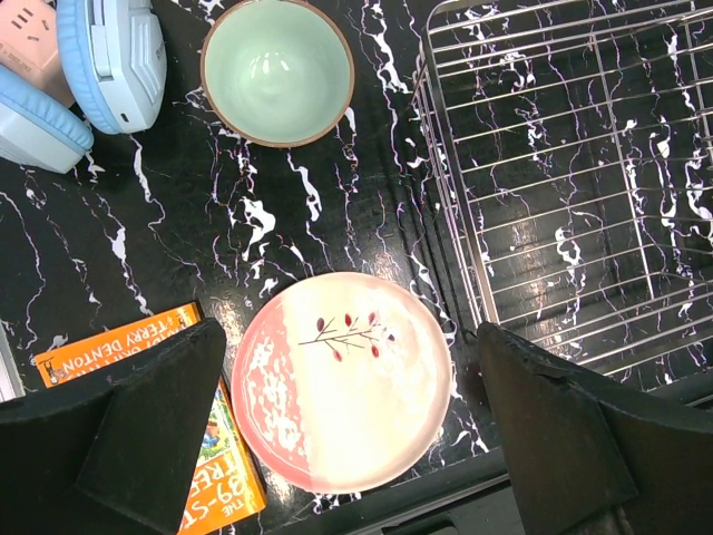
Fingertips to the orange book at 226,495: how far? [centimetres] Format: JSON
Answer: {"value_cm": 31.5}
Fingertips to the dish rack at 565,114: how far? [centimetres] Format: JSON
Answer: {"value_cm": 41.7}
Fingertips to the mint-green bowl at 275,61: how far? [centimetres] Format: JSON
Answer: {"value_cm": 30.4}
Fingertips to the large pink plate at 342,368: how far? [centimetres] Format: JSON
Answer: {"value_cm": 27.4}
